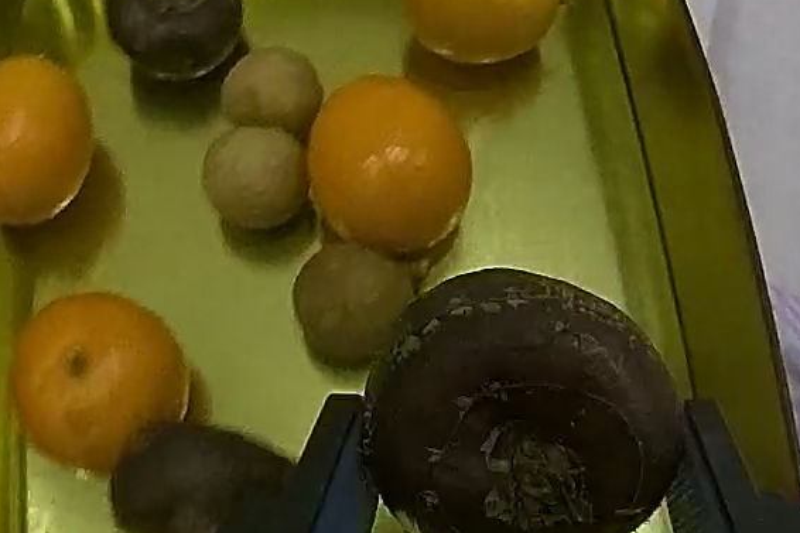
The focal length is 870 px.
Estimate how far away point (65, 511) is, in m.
0.164
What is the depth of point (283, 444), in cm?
18.0
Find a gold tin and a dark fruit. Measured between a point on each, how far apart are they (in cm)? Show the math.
Gold tin: at (693, 113), depth ≈ 18.9 cm
Dark fruit: at (523, 420), depth ≈ 10.0 cm
Gap across the image ≈ 5.8 cm
Depth gap = 18.9 - 10.0 = 8.9 cm
Total distance = sqrt(gap across the image^2 + depth gap^2) = sqrt(5.8^2 + 8.9^2) = 10.6 cm
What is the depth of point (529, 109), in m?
0.230
